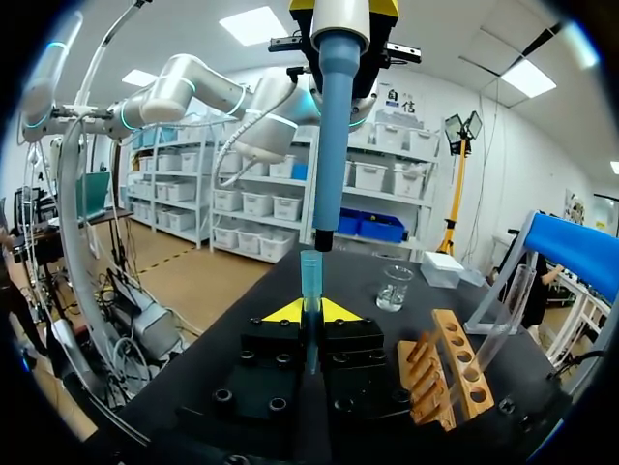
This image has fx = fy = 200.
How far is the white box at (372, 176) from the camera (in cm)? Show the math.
Real size ≈ 24.6 cm
Edge pixels: (356, 174), (383, 178)
Size in the image = √((383 - 356)² + (178 - 174)²) = 27 px
Distance from the camera = focal length × real size / size in the image = 200 × 24.6 / 27 = 182.2 cm
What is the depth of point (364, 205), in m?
2.331
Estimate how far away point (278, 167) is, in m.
1.965
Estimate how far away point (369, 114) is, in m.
2.070
